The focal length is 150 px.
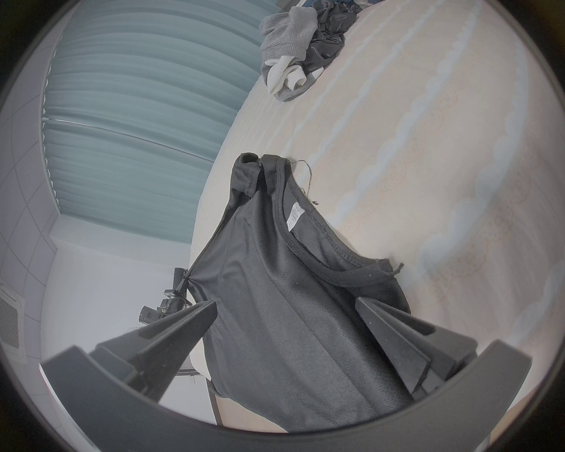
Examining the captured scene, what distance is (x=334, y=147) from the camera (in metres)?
0.150

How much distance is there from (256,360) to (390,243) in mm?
215

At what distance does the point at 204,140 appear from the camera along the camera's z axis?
1.300m

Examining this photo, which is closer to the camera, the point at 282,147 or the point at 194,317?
the point at 194,317

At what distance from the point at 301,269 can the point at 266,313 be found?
0.267 feet

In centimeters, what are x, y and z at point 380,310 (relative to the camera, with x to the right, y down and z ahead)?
(5.2, 4.5, 6.6)

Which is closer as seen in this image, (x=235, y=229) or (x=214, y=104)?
(x=235, y=229)

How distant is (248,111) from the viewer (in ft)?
1.980

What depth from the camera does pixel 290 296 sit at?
13.2cm

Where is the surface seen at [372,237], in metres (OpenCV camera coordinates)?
(0.067, 0.008, 0.103)

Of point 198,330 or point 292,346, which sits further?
point 292,346

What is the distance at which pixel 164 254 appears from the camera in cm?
207.1

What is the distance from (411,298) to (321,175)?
13.7 centimetres

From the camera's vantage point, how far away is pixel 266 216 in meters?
0.208

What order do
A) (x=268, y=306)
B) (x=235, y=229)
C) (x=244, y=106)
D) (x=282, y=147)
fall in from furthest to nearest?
(x=244, y=106)
(x=235, y=229)
(x=282, y=147)
(x=268, y=306)

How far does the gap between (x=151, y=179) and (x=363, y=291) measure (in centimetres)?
213.9

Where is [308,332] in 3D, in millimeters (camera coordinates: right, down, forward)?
(23, 95, 118)

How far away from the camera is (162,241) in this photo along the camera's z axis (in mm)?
2148

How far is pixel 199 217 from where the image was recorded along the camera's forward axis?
1.059 m

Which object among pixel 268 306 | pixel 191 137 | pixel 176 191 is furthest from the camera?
pixel 176 191

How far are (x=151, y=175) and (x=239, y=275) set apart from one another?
192.6 centimetres

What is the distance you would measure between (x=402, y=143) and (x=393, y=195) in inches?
1.76

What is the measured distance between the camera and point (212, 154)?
4.713ft
